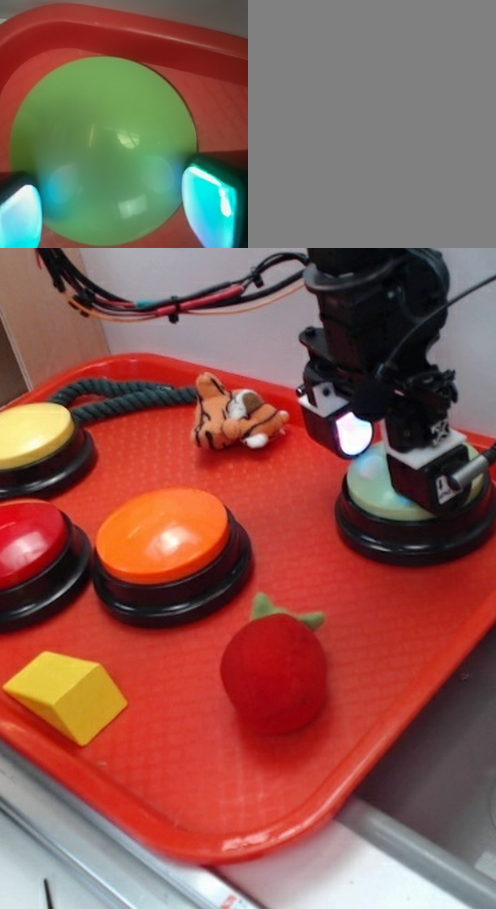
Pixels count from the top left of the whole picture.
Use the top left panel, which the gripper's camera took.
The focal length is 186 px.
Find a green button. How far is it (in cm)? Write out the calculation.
Position in the image: (102, 147)
Endpoints: (57, 69), (155, 229)
Apparent size = √((155 - 57)² + (229 - 69)²) = 188 px
Real size ≈ 6.7 cm
Distance from the camera = focal length · real size / apparent size = 186 · 6.7 / 188 = 6.6 cm
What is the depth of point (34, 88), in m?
0.07
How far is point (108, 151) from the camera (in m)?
0.06
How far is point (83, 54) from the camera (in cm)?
10.5
